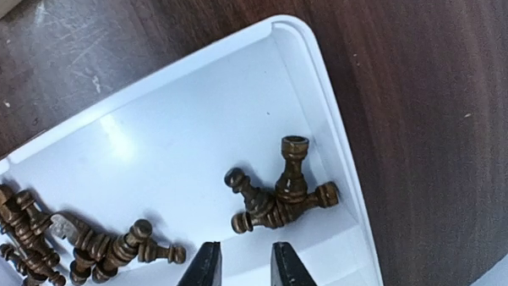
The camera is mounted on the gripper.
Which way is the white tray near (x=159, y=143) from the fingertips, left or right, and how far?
0.043 metres left.
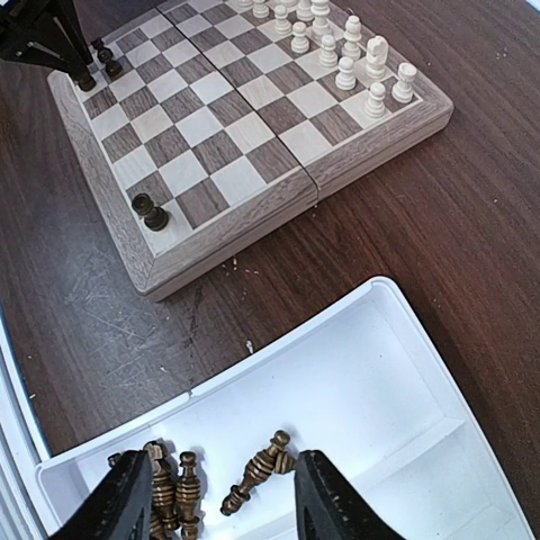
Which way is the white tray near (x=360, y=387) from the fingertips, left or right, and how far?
0.090 metres right.
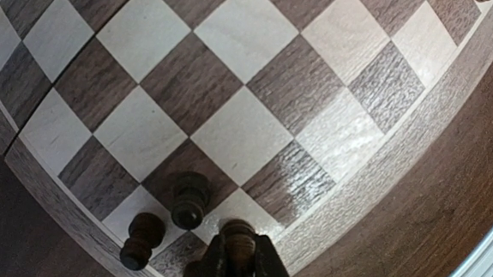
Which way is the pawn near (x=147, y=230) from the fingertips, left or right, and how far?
0.040 metres left.
